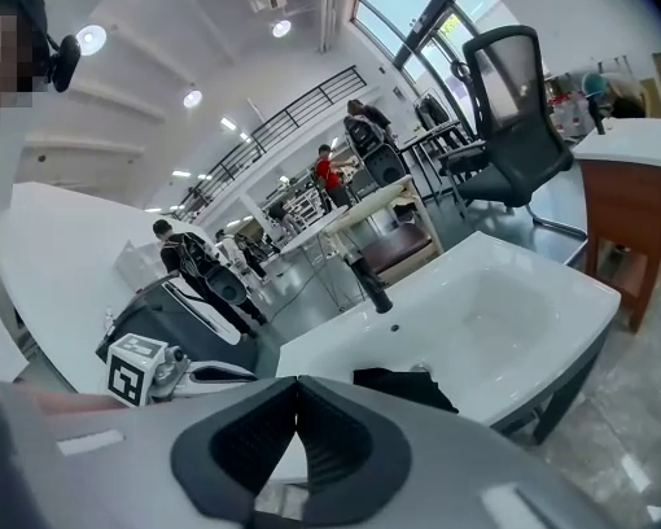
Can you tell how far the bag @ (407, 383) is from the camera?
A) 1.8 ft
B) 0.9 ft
B
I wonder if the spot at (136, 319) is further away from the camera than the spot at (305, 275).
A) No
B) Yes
A
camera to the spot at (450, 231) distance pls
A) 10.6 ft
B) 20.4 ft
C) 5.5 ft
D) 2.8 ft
C
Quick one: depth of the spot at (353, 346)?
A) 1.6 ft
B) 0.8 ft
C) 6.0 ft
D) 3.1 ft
A
